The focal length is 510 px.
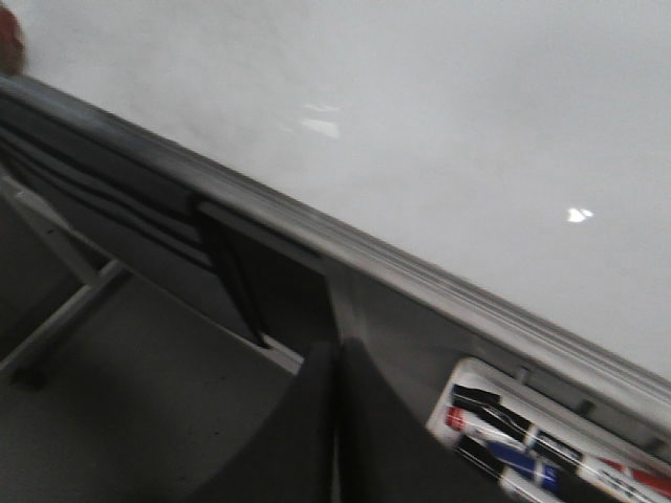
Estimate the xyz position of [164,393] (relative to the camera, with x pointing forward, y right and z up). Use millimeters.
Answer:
(1203, -409, -356)

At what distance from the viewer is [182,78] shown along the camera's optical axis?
29.7 centimetres

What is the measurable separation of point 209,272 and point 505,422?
0.34 metres

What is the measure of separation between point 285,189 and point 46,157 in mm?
347

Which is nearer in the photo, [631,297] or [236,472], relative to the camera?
[236,472]

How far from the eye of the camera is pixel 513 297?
0.22 m

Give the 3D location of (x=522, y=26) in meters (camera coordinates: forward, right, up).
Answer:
(0.206, 0.073, 0.085)

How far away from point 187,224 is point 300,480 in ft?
1.37

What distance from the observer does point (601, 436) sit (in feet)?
1.07

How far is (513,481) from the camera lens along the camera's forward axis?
1.031 feet

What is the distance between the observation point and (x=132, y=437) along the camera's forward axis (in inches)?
46.12

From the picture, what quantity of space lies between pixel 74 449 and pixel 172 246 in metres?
0.89

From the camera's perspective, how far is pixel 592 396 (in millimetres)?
209

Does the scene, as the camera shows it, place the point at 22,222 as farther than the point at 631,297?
Yes

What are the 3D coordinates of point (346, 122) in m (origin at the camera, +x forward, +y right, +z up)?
(0.250, 0.003, 0.058)

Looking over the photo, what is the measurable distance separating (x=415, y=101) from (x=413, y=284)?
0.274ft

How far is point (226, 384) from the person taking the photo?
1183 mm

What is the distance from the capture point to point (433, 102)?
0.748ft

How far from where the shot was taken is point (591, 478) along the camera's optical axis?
12.16 inches

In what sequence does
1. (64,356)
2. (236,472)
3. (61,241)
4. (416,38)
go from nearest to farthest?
(236,472) → (416,38) → (61,241) → (64,356)

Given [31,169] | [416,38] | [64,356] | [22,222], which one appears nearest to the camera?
[416,38]

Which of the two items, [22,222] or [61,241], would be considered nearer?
[22,222]

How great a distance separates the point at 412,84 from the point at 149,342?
1.19m
